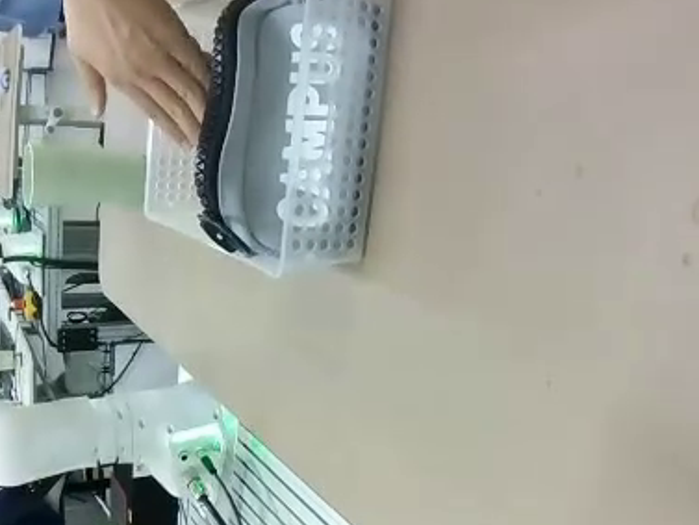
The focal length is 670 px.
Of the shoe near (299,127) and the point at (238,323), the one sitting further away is the point at (238,323).
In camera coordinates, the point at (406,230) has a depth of 45.2 centimeters.
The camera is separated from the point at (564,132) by 34.5 centimeters.
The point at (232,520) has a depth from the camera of 95.7 centimeters.
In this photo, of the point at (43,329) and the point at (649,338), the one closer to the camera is the point at (649,338).
